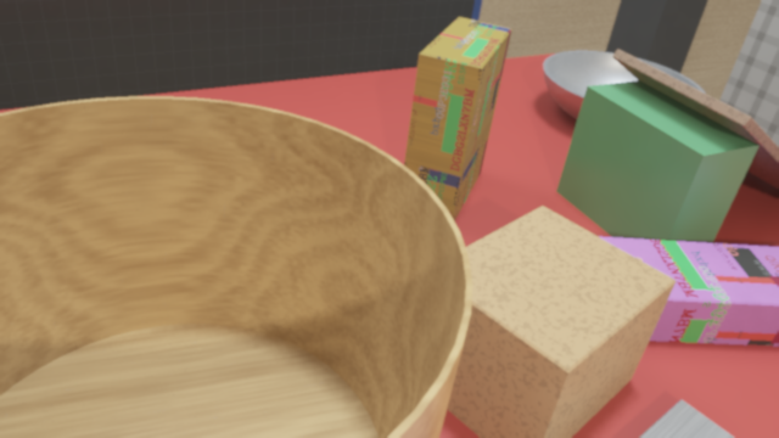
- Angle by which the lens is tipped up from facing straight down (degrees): 56°
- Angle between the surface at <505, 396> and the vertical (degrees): 0°
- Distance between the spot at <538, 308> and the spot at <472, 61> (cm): 14.3 centimetres
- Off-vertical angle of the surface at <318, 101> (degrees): 90°
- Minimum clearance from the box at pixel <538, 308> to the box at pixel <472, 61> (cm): 6.5 centimetres
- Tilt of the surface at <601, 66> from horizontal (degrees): 61°
